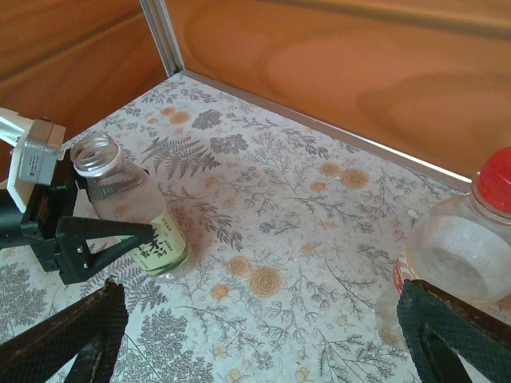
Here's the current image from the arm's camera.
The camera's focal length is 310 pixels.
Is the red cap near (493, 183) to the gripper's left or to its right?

right

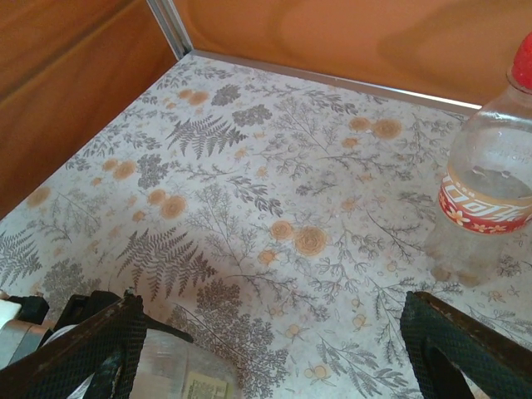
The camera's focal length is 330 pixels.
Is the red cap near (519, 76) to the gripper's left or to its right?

right

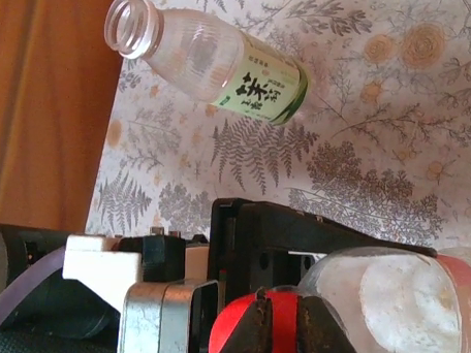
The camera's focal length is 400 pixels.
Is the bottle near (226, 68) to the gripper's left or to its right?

left

